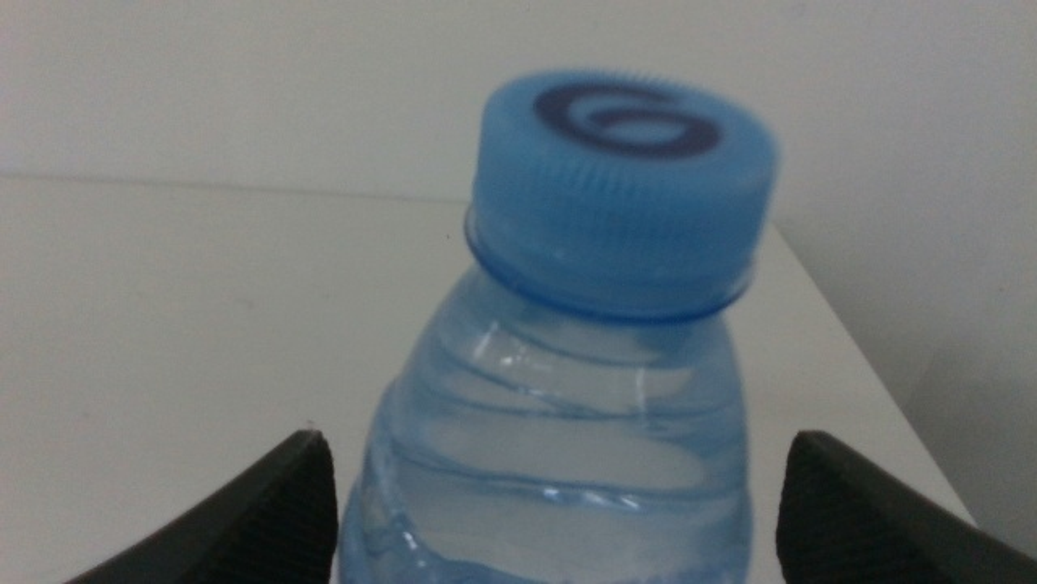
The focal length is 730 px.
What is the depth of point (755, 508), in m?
0.241
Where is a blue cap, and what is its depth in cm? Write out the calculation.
Pixel: (624, 176)
Edge pixels: (476, 173), (762, 221)
Size in pixels = √((762 − 476)² + (221 − 173)²) = 290 px
Physical size ≈ 16.0 cm
Distance = focal length × physical size ÷ size in pixels = 730 × 16.0 ÷ 290 = 40.3 cm
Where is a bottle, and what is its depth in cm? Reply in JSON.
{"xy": [553, 472], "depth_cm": 24.4}
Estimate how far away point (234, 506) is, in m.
0.090
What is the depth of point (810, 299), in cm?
35.1
